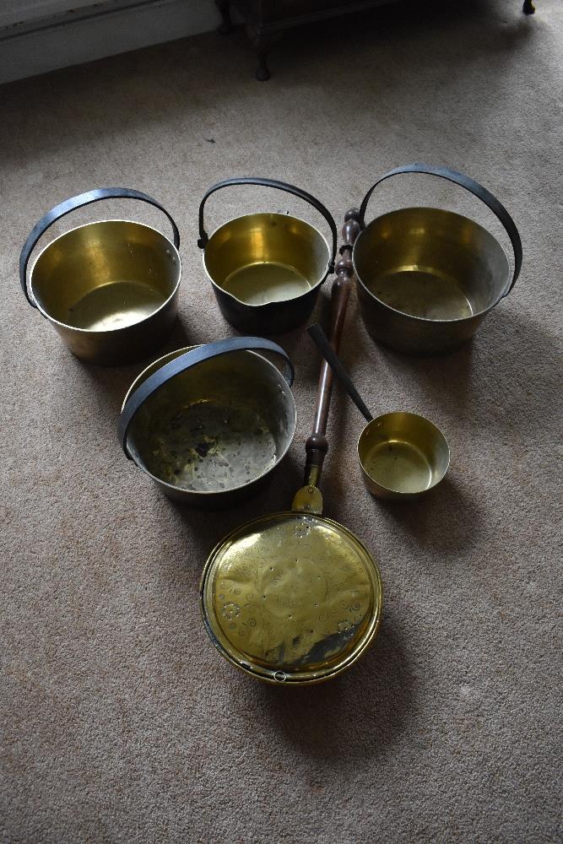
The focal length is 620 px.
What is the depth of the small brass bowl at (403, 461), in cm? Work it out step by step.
Endpoints: (357, 456), (449, 456)
Physical size ≈ 21.0 cm
Size in pixels = 449 - 357 = 92 px
Depth = focal length * physical size / size in pixels = 620 * 21.0 / 92 = 141.5 cm
